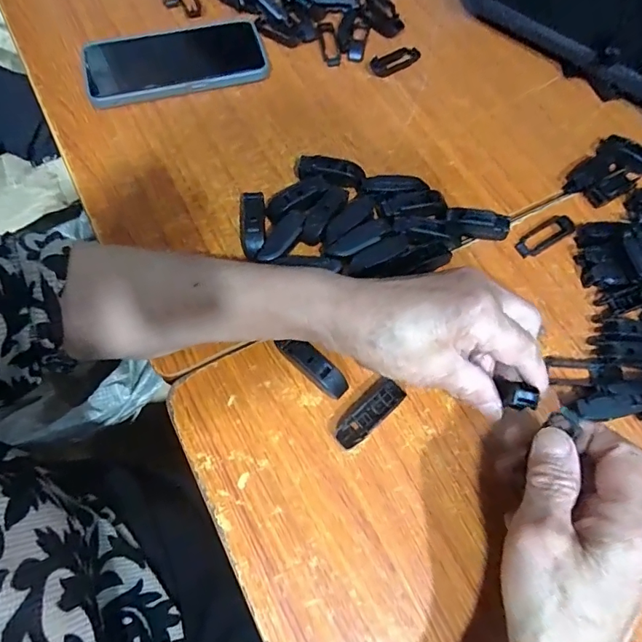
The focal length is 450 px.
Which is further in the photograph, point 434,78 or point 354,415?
point 434,78

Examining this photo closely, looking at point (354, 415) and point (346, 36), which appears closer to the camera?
point (354, 415)

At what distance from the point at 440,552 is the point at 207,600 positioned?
0.590ft

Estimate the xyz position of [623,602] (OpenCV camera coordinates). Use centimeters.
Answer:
(13.1, 12.2, 19.7)

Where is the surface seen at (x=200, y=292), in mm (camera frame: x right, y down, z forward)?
(-73, -17, 275)

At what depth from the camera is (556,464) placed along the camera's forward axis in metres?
0.235

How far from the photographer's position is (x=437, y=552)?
0.282m

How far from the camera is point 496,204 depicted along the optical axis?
39.3 centimetres

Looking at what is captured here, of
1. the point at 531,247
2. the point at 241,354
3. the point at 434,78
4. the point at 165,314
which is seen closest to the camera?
the point at 165,314

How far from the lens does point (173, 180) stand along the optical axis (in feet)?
1.250

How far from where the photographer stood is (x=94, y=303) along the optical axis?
277mm

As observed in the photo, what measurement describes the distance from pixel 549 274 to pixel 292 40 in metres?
0.340

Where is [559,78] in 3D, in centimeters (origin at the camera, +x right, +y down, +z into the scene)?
(24.2, -24.6, 46.0)

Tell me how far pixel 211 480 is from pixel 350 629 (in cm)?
11.9

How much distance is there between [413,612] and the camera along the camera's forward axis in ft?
0.883

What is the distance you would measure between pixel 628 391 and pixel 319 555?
0.236m

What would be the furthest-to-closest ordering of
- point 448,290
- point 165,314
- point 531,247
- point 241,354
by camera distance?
point 531,247 > point 241,354 > point 165,314 > point 448,290

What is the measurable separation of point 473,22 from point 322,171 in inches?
11.16

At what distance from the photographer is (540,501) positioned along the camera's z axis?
0.223 metres

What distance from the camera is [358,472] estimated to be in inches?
11.68

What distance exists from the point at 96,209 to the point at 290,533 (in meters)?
0.289

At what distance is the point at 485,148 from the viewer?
1.355ft

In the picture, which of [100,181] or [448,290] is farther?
[100,181]
